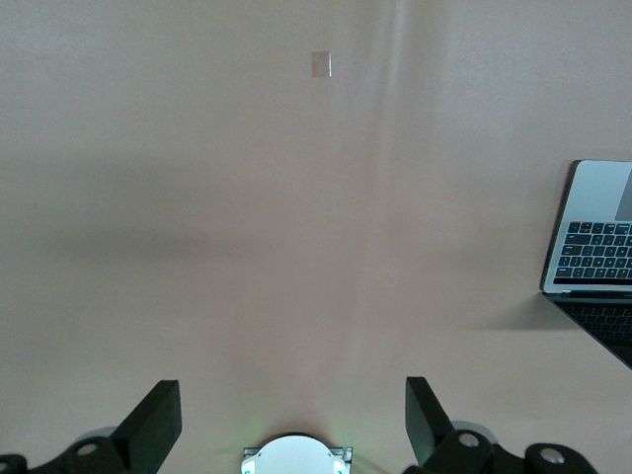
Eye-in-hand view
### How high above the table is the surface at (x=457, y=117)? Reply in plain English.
Relative to the table, the height of the surface at (x=457, y=117) is 0mm.

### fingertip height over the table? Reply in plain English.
The tool tip's height over the table is 388mm.

